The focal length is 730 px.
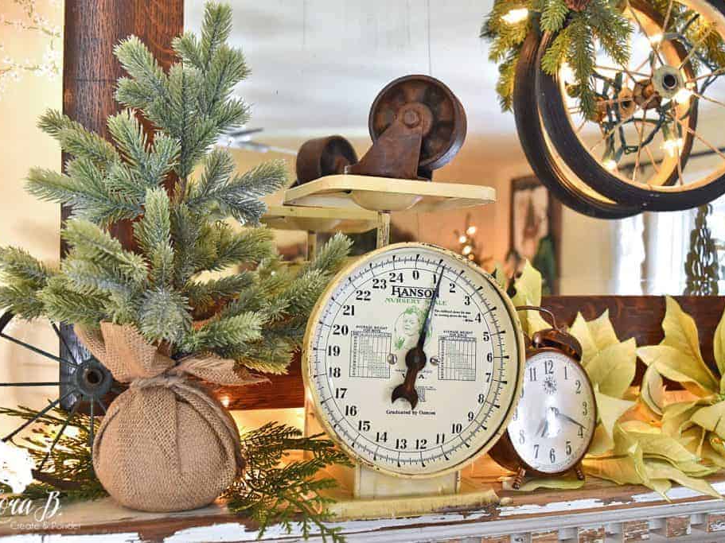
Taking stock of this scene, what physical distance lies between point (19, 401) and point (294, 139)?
584mm

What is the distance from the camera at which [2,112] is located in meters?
1.05

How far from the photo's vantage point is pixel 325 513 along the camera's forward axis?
82 centimetres

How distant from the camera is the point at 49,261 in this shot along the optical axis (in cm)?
108

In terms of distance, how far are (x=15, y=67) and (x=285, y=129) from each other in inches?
16.2

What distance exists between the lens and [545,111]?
130 cm

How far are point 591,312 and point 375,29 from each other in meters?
0.65

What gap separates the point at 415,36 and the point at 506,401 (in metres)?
0.69

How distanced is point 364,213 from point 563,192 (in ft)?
1.36

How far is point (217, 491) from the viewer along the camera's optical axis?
0.84 m

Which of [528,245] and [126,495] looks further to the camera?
[528,245]

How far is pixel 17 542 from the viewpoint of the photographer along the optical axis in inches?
31.3

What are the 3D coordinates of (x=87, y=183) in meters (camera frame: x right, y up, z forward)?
(-0.31, 0.10, 0.81)

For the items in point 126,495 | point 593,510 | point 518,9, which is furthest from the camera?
point 518,9

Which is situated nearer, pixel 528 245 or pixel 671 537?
pixel 671 537

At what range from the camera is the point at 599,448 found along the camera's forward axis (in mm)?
1064

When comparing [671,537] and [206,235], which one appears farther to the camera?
[671,537]

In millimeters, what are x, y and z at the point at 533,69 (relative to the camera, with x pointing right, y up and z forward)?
(302, 357, 1290)

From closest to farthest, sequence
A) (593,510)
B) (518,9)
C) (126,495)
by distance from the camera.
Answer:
(126,495)
(593,510)
(518,9)

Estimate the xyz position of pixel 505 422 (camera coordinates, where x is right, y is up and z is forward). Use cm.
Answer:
(18, -19, 92)

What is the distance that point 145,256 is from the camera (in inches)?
36.7

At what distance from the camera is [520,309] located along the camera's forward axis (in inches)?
44.9

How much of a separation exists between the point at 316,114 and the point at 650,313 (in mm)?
751
